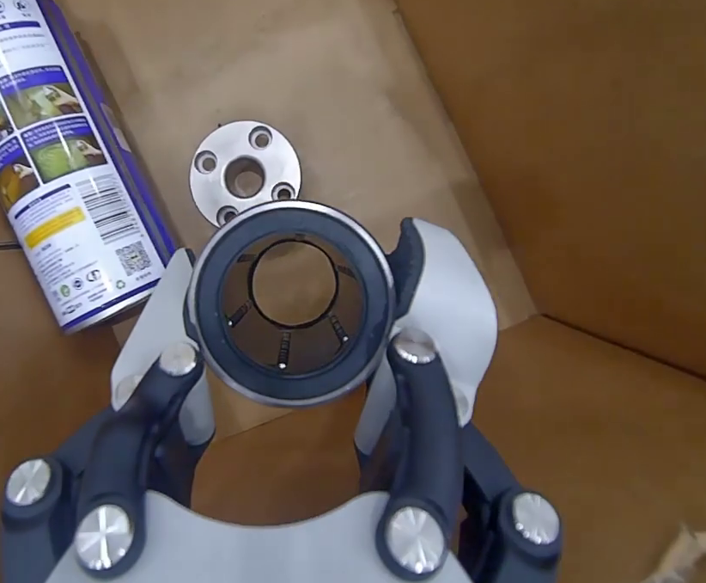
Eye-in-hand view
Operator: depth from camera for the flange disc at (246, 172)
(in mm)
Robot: Around 203 mm
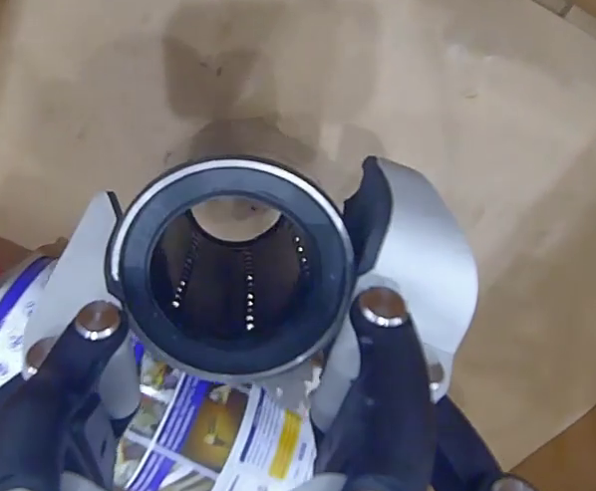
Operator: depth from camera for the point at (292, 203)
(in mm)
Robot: Around 99 mm
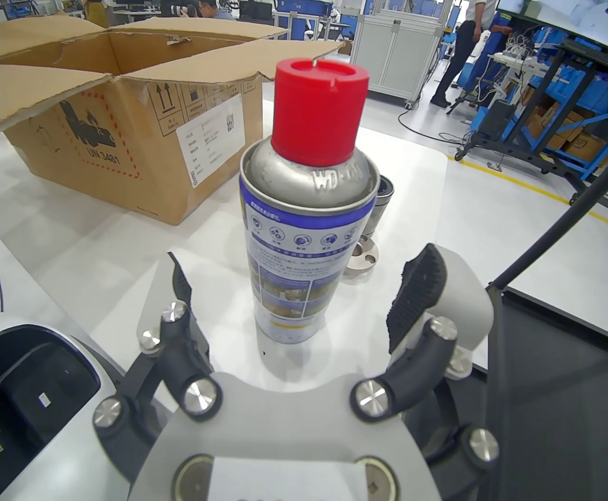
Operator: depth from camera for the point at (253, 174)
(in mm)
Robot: Around 93 mm
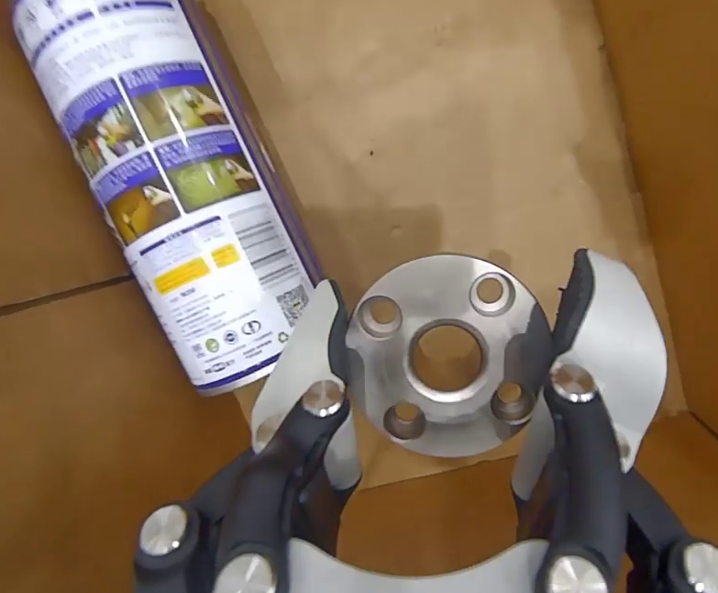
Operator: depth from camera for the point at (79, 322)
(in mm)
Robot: Around 167 mm
